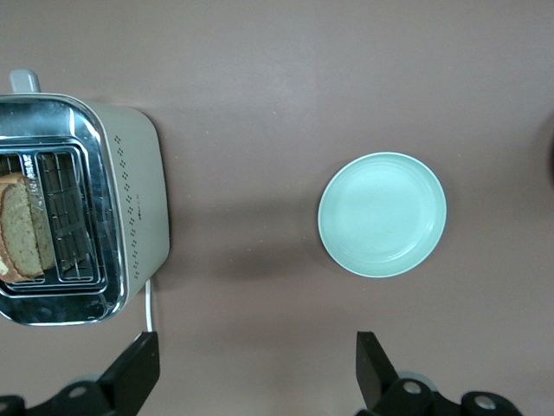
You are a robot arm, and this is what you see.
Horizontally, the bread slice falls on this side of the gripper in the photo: left
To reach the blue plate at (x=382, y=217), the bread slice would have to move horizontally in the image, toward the right.
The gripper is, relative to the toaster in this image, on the right.
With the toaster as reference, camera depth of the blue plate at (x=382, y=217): farther.
